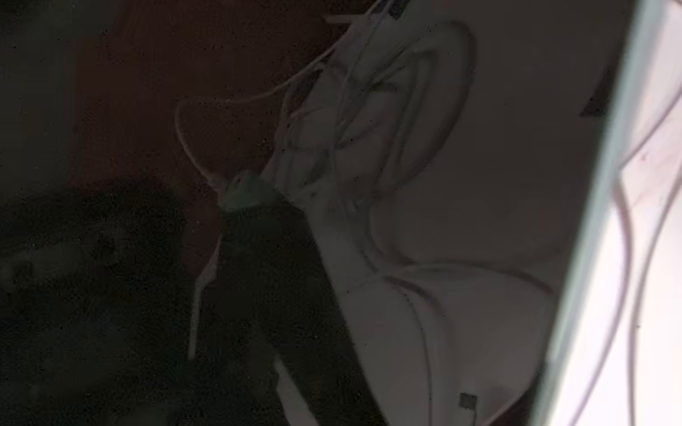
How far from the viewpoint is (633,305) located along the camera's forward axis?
0.295 metres

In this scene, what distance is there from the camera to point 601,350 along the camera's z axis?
0.292 metres

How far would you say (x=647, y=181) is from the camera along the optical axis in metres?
0.317

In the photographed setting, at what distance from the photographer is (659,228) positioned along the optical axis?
304 mm

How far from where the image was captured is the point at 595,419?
0.919 feet
